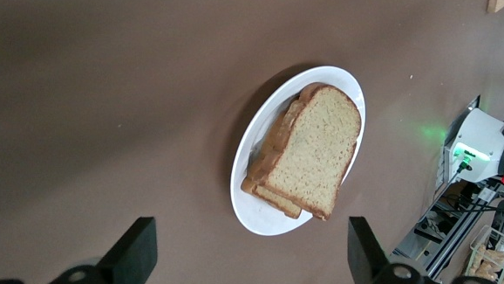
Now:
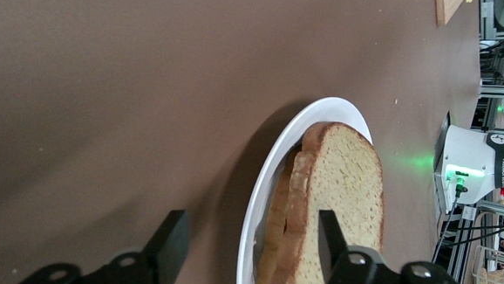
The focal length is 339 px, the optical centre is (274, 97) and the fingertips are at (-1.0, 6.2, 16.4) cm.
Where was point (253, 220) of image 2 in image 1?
[251, 136]
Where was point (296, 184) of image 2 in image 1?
[286, 121]
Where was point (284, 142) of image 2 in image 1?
[284, 91]
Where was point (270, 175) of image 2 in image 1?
[270, 111]
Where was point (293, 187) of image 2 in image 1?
[284, 122]
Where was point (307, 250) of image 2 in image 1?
[281, 163]
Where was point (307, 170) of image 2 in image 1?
[295, 114]
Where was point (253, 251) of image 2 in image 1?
[249, 156]
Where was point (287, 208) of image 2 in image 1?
[277, 135]
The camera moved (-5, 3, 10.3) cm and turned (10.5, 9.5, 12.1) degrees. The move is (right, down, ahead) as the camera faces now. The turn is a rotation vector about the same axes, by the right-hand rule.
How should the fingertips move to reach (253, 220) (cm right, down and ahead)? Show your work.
In image 1: (251, 136)
Lens distortion: small
Without the rotation = (251, 136) rotated by (-10.5, -9.5, -12.1) degrees = (208, 213)
Shift in x = 208 - 253 = -45 px
Pixels from centre = 208 - 274 = -66 px
Depth = (focal length × move right - pixels from centre × move ahead) / shift = (339 × (-5) - (-66) × 10.3) / (-45) = (-1695 - (-679.8)) / (-45) = -1015.2 / (-45) = 22.6 cm
Right of the camera = (x - centre x) × depth / focal length = (253 - 274) × 22.6 / 339 = -1.4 cm
Down from the camera = (y - centre y) × depth / focal length = (220 - 97) × 22.6 / 339 = 8.2 cm
Offset = (right, down, depth) - fingertips = (-1.4, 8.2, 22.6) - (-1.0, 6.2, 16.4) = (-0.4, 2.0, 6.2) cm
If I closed now, would that point be between the fingertips? no
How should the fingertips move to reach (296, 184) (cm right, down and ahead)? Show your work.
In image 1: (286, 121)
Lens distortion: small
Without the rotation = (286, 121) rotated by (-10.5, -9.5, -12.1) degrees = (241, 188)
Shift in x = 241 - 296 = -55 px
Pixels from centre = 241 - 274 = -33 px
Depth = (focal length × move right - pixels from centre × move ahead) / shift = (339 × (-5) - (-33) × 10.3) / (-55) = (-1695 - (-339.9)) / (-55) = -1355.1 / (-55) = 24.6 cm
Right of the camera = (x - centre x) × depth / focal length = (296 - 274) × 24.6 / 339 = 1.6 cm
Down from the camera = (y - centre y) × depth / focal length = (184 - 97) × 24.6 / 339 = 6.3 cm
Offset = (right, down, depth) - fingertips = (1.6, 6.3, 24.6) - (-1.0, 6.2, 16.4) = (2.6, 0.1, 8.2) cm
If I closed now, would that point be between the fingertips? no
